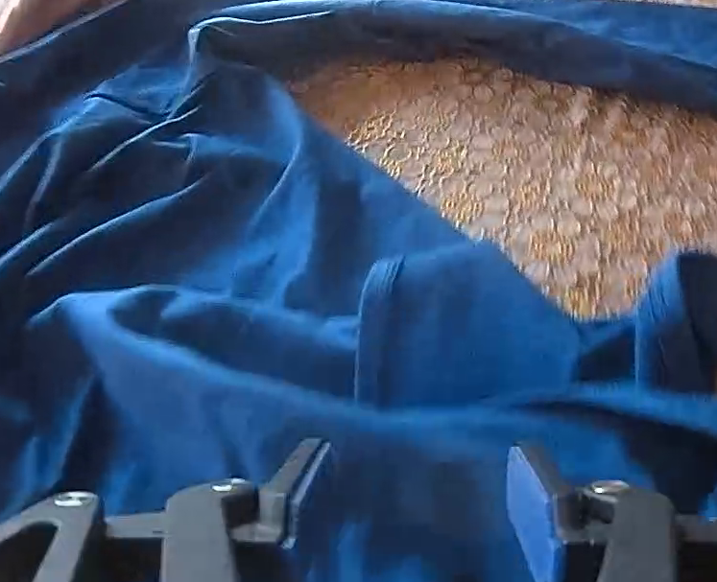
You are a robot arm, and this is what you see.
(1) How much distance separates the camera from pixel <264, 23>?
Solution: Roughly 39.0 cm
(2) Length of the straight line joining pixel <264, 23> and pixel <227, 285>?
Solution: Roughly 16.8 cm
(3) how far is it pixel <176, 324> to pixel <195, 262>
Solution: Roughly 7.2 cm
